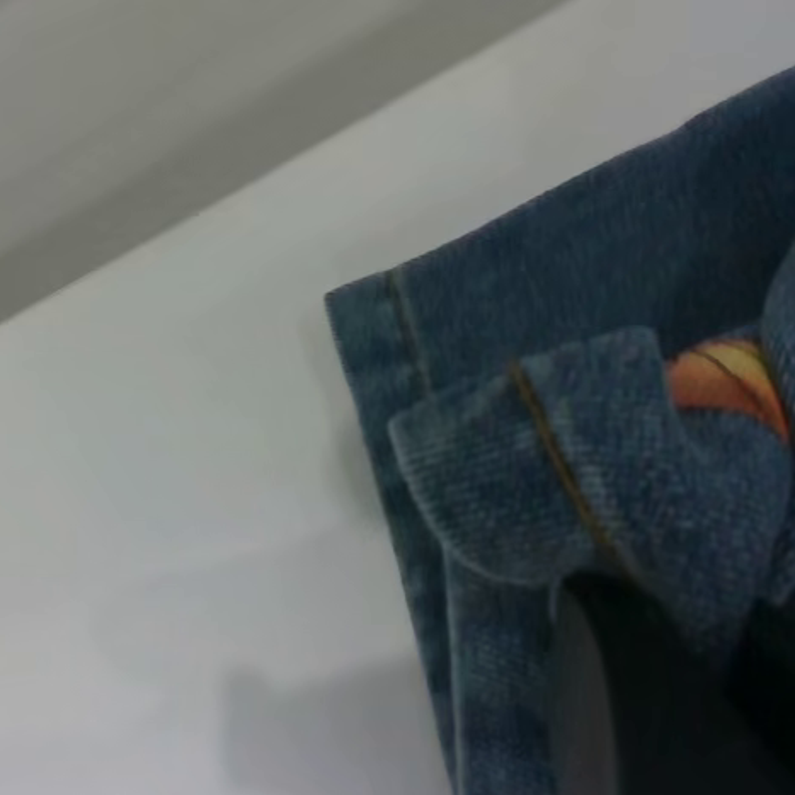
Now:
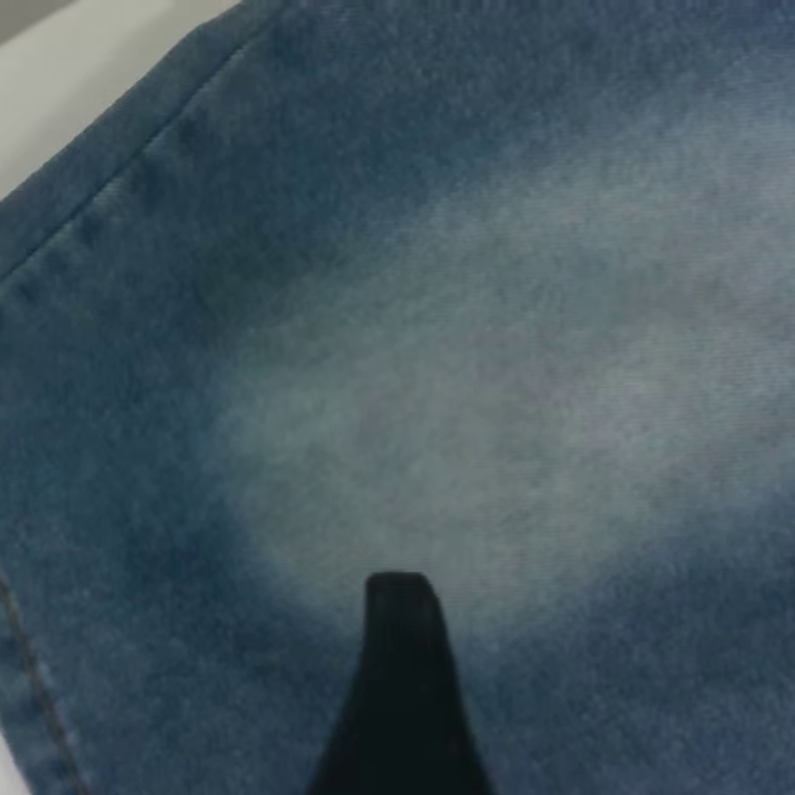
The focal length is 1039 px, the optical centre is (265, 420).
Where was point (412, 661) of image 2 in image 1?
on the gripper
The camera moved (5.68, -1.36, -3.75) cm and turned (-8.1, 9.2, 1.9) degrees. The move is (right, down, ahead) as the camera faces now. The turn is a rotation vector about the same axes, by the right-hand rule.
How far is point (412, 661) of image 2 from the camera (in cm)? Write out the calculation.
In image 1: it moves with the camera, so can't triangulate
Estimated depth ~ 10.3 cm
